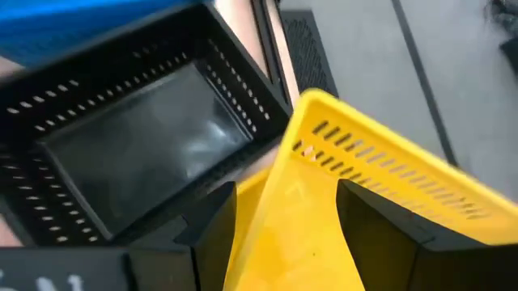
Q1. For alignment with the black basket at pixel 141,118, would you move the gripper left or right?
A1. Left, that's it.

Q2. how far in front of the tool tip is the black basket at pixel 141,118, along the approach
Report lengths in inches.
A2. Around 4.4in to go.

